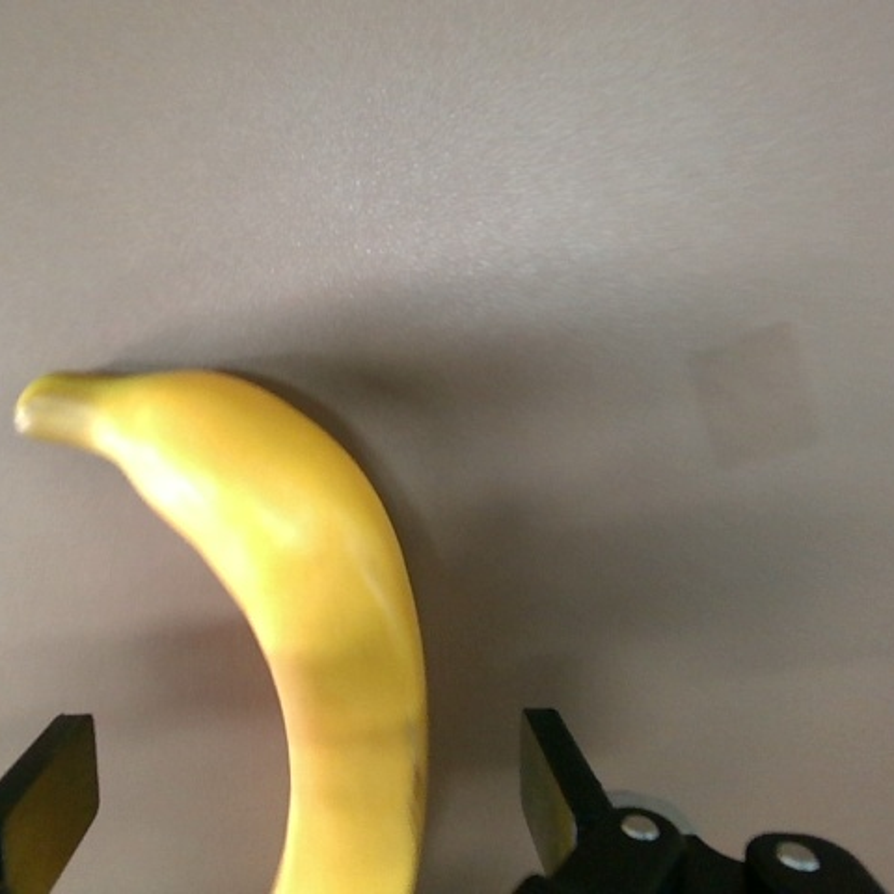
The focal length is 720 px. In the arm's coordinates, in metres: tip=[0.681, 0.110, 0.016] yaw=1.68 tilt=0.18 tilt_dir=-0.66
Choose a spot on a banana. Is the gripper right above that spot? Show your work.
Banana: at (317, 578)
Going straight down, the gripper lands at: (312, 727)
Offset right in the picture ≈ 0.004 m
Offset up in the picture ≈ 0.039 m
Picture right, in the arm's axes = (cos(yaw), sin(yaw)) = (cos(1.68), sin(1.68)) = (-0.109, 0.994)
Picture up, in the arm's axes = (-sin(yaw), cos(yaw)) = (-0.994, -0.109)
Move = offset right · picture right + offset up · picture up = 0.004 · (-0.109, 0.994) + 0.039 · (-0.994, -0.109) = (-0.039, 0.000) m
New position = tip + move = (0.681, 0.110) + (-0.039, 0.000) = (0.642, 0.110) m
Length of the move = √((-0.039)² + 0.000²) = 0.039 m
Lined up (within 0.02 m)? 0.039 ≥ 0.02, so no
